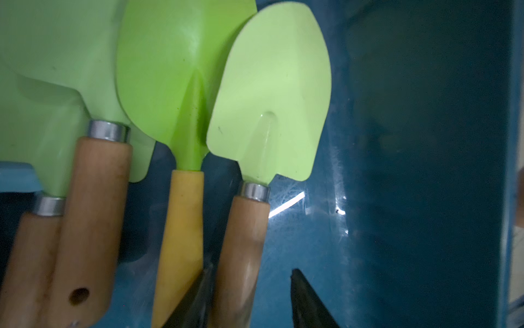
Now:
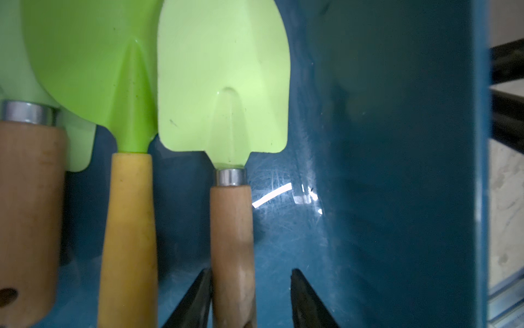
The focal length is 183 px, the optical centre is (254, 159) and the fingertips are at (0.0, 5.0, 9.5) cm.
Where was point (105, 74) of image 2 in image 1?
[172, 99]
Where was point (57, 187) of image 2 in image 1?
[123, 198]
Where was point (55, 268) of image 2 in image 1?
[114, 270]
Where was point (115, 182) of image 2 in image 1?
[175, 196]
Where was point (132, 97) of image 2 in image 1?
[193, 121]
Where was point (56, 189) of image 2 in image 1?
[122, 200]
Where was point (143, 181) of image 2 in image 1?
[198, 197]
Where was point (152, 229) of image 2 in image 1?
[201, 239]
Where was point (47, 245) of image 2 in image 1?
[113, 250]
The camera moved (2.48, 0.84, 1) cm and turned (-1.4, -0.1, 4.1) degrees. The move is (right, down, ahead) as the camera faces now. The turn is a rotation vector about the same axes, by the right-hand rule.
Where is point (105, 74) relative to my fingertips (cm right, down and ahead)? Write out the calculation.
Match in image 1: (172, 99)
Lens distortion: small
Without the rotation = (172, 99) rotated by (1.4, 0.1, -4.1) degrees = (167, 100)
Disparity in x = 167 − 105 = 62 px
Pixels from centre = 167 − 254 = -87 px
Depth = (focal length × move right − pixels from centre × move ahead) ÷ disparity = (183 × 2.48 − (-87) × 1) ÷ 62 = (453.84 − (-87)) ÷ 62 = 540.84 ÷ 62 = 8.7 cm
Right of the camera ≈ -7.1 cm
Down from the camera ≈ -3.8 cm
Offset = (right, down, depth) − fingertips = (-7.1, -3.8, 8.7) − (0.0, 5.0, 9.5) = (-7.1, -8.8, -0.8) cm
Between the fingers? no
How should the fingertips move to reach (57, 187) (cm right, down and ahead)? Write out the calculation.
Match in image 1: (123, 198)
Lens distortion: small
Without the rotation = (123, 198) rotated by (1.4, 0.1, -4.1) degrees = (127, 202)
Disparity in x = 127 − 57 = 70 px
Pixels from centre = 127 − 254 = -127 px
Depth = (focal length × move right − pixels from centre × move ahead) ÷ disparity = (183 × 2.48 − (-127) × 1) ÷ 70 = (453.84 − (-127)) ÷ 70 = 580.84 ÷ 70 = 8.3 cm
Right of the camera = (x − centre x) × depth ÷ focal length = (57 − 254) × 8.3 ÷ 183 = -8.9 cm
Down from the camera = (y − centre y) × depth ÷ focal length = (187 − 159) × 8.3 ÷ 183 = 1.3 cm
Offset = (right, down, depth) − fingertips = (-8.9, 1.3, 8.3) − (0.0, 5.0, 9.5) = (-8.9, -3.7, -1.2) cm
Between the fingers? no
